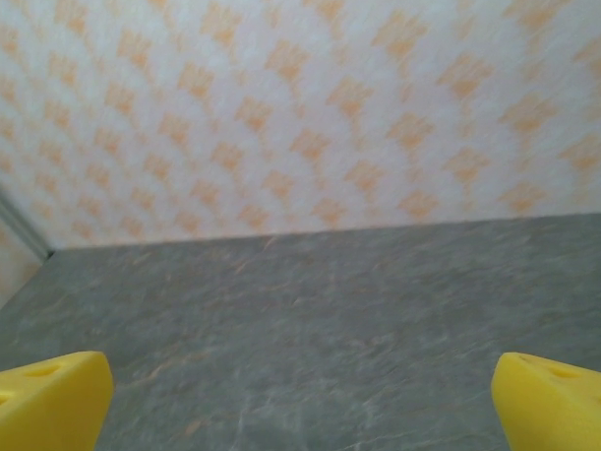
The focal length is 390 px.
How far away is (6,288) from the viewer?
0.84m

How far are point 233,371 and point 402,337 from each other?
21.8 centimetres

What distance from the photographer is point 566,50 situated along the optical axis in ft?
1.37

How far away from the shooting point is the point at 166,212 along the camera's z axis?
74.0cm

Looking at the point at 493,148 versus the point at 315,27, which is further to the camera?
the point at 493,148

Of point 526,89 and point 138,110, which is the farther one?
point 138,110

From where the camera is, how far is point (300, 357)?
48.1cm

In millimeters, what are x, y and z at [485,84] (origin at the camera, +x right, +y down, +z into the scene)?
(223, -170, 460)

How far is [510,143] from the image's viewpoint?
0.50 m

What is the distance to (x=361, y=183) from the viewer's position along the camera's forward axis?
59.3 centimetres

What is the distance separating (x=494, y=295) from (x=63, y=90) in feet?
2.33

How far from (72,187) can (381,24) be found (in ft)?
2.15

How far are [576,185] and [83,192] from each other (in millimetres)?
846

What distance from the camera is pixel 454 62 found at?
453 millimetres

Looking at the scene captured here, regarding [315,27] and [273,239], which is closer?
[315,27]

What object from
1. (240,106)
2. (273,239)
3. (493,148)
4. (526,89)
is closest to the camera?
(526,89)

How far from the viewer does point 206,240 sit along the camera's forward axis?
2.433 feet

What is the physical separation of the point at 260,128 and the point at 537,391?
53.9cm

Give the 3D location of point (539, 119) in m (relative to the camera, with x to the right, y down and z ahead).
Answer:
(0.295, -0.131, 0.470)

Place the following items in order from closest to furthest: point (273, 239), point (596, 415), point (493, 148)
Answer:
1. point (596, 415)
2. point (493, 148)
3. point (273, 239)

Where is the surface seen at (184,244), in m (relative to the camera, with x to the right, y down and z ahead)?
(-0.226, 0.037, 0.750)

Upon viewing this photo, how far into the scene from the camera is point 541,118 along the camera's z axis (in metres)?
0.47

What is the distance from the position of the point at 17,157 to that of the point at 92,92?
0.28m
